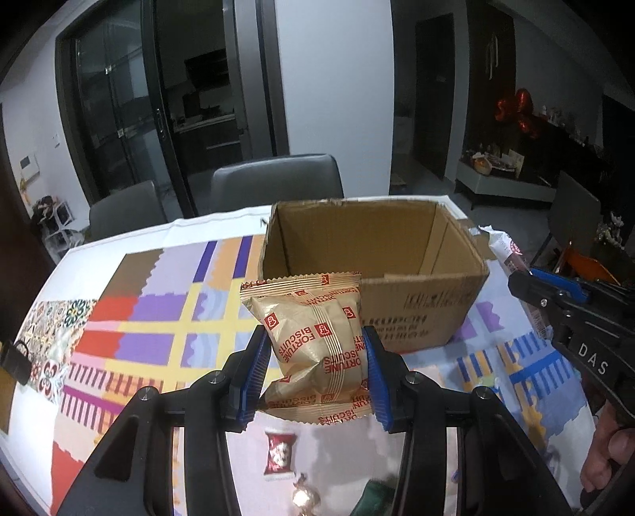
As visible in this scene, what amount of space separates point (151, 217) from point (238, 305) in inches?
23.07

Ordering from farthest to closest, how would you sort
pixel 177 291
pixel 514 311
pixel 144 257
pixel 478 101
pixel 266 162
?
pixel 478 101 → pixel 266 162 → pixel 144 257 → pixel 177 291 → pixel 514 311

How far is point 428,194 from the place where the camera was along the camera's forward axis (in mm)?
2207

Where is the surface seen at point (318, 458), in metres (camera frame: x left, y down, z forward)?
(-0.005, 0.212, 0.216)

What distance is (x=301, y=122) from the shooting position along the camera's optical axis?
112.5cm

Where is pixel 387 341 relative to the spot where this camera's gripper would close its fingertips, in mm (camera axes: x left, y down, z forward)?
(-88, 51, 147)

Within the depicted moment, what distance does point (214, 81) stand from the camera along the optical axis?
241.1 centimetres

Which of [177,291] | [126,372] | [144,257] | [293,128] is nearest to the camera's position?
[126,372]

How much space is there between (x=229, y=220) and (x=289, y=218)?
0.341 metres

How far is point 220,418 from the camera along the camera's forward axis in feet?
0.197

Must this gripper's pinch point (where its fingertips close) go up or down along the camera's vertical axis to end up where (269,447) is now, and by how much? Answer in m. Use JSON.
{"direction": "down", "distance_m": 0.161}

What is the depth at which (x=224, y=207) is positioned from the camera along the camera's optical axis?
65.1 centimetres

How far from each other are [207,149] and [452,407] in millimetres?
3570

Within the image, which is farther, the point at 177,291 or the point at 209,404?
the point at 177,291

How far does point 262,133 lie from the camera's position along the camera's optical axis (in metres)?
1.263

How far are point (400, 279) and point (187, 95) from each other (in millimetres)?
3914

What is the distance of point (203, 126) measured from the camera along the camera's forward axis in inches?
101.50

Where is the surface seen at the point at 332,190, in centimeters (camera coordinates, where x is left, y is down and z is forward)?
(-4.9, -22.0, 65.2)

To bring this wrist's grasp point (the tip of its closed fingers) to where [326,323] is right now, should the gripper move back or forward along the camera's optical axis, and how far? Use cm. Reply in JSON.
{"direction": "back", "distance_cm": 2.4}

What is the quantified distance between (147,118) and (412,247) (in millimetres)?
1711

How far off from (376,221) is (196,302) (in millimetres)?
330

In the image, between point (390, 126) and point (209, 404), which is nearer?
point (209, 404)

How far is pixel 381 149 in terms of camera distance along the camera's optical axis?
4.124 ft

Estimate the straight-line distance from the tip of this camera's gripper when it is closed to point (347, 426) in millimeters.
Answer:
191

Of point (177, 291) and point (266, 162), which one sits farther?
point (266, 162)

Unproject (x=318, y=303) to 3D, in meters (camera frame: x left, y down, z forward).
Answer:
(-0.002, 0.016, 0.115)

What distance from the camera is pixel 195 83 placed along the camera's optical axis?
93.60 inches
